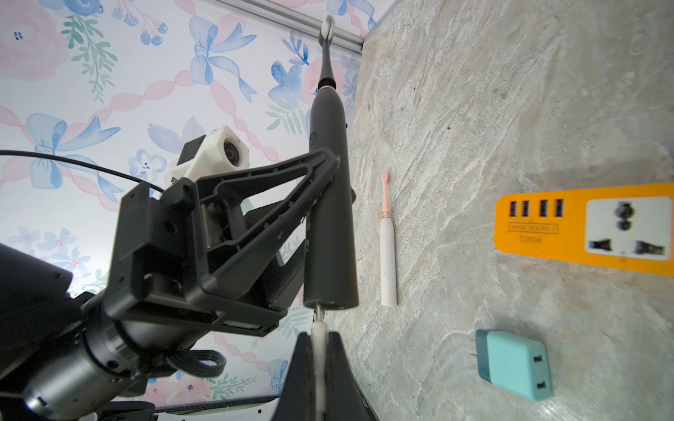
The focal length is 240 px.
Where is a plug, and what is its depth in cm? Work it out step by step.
Location: (513, 367)
Edges: (506, 389), (521, 336)
Apparent size = sqrt((521 - 506)^2 + (389 - 336)^2) = 55 px
True size ≈ 4.3 cm
Depth = focal length * true size / apparent size = 240 * 4.3 / 55 = 18.8 cm
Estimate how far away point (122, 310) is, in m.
0.09
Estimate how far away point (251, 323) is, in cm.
13.0
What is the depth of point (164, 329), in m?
0.12
